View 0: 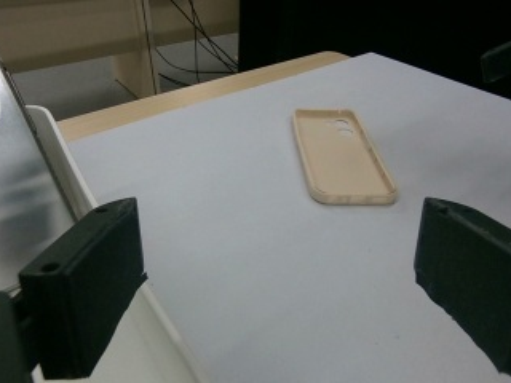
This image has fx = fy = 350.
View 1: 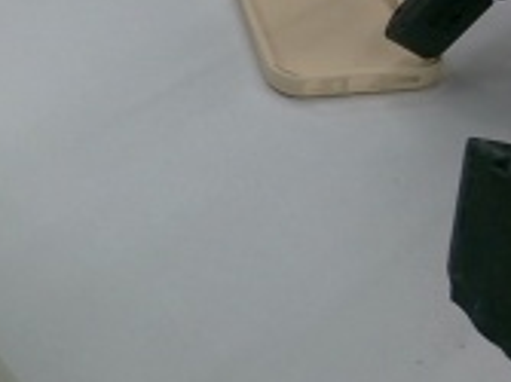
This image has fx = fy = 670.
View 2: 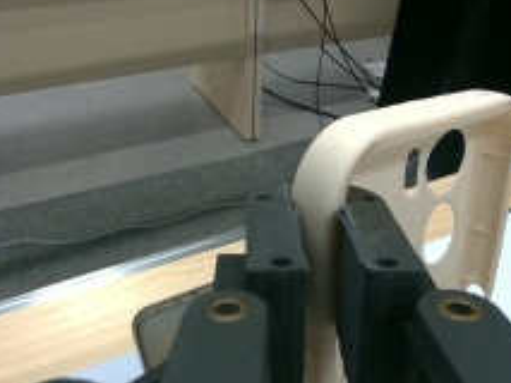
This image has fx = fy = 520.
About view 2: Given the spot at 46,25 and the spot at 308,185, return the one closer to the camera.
spot at 308,185
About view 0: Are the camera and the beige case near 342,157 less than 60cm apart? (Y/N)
Y
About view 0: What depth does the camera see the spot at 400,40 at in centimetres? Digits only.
118.0
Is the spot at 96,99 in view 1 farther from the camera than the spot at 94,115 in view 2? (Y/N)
N
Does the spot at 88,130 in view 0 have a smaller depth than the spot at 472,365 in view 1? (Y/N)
N
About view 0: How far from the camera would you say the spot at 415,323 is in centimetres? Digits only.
23.0
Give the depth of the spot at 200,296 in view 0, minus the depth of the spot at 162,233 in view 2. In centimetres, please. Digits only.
-128.9
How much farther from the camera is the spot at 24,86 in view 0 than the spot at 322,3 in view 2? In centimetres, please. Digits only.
34.8
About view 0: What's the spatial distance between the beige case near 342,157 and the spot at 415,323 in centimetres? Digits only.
19.2
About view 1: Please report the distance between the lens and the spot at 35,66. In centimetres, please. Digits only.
31.3
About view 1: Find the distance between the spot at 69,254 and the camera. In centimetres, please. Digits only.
23.8
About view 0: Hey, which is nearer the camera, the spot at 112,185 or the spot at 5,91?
spot at 5,91
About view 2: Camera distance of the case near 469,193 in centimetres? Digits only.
19.5
